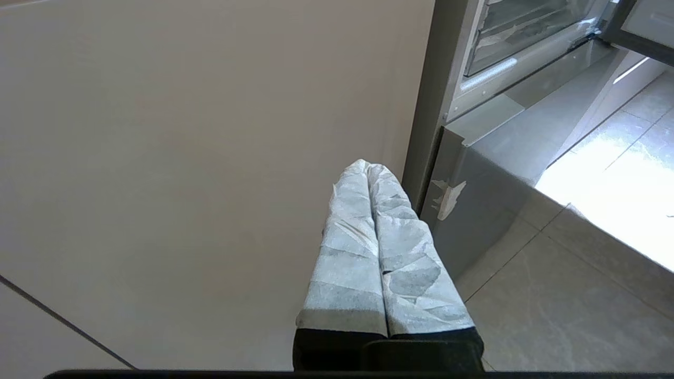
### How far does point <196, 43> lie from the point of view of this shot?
28.6 cm.

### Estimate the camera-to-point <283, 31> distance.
32.8 cm.

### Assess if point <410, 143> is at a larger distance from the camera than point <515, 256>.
No.

